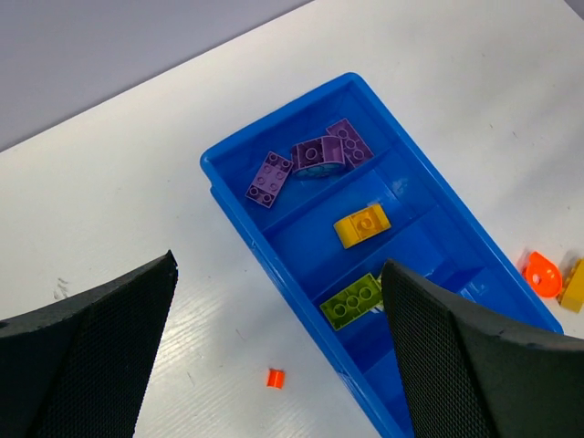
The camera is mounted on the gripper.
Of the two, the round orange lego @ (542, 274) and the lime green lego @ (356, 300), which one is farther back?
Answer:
The round orange lego
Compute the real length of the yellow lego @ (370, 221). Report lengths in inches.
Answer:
2 in
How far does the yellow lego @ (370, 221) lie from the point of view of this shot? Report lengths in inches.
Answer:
16 in
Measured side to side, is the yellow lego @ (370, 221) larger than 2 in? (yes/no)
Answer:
No
